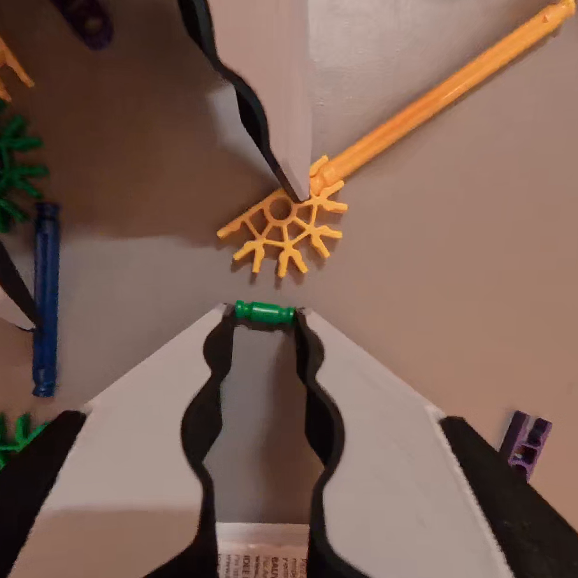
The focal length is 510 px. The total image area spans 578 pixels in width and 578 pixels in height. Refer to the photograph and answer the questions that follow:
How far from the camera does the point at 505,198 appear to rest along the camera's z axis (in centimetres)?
16.2

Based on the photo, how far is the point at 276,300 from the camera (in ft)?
0.511

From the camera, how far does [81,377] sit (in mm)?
150

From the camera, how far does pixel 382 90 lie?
0.522ft

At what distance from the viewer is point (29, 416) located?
0.148 metres

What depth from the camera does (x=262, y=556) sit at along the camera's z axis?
0.143m

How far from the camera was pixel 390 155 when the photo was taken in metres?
0.159

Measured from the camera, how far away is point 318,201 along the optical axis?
15.3cm
